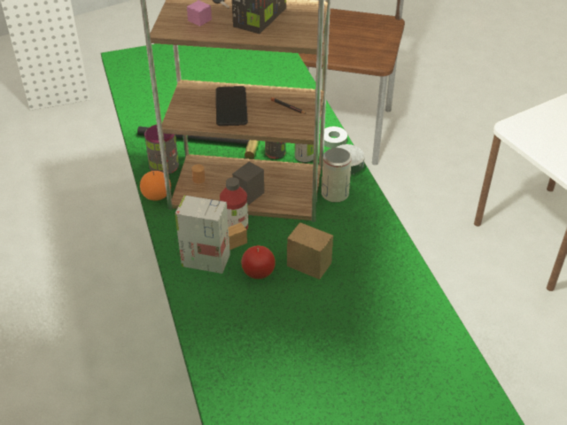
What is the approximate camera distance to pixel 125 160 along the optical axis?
3.294 meters

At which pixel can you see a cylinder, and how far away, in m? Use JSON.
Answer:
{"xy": [198, 173], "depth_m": 1.917}

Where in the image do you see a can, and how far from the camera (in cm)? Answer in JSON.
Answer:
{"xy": [336, 174], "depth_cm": 184.2}

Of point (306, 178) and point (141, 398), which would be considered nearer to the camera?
point (306, 178)

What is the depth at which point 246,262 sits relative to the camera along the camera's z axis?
1691mm

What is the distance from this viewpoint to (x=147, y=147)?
193.4 centimetres

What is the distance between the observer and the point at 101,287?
278.7cm

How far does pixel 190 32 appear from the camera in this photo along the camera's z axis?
1590 millimetres

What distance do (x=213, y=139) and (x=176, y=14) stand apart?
0.471 m

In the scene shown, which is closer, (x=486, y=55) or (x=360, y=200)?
(x=360, y=200)

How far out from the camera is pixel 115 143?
3376 mm

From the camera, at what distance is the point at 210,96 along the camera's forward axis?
1815mm

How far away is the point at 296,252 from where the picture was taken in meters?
1.709

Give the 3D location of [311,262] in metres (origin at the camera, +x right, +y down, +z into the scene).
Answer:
(0.060, 0.107, 1.704)

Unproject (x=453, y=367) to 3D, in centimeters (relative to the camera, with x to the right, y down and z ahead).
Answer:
(33.3, 30.5, 155.8)

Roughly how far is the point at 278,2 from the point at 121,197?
1681mm

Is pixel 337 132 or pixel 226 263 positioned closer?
pixel 226 263

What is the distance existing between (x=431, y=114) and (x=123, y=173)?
136.7 cm

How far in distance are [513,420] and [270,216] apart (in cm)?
71.2
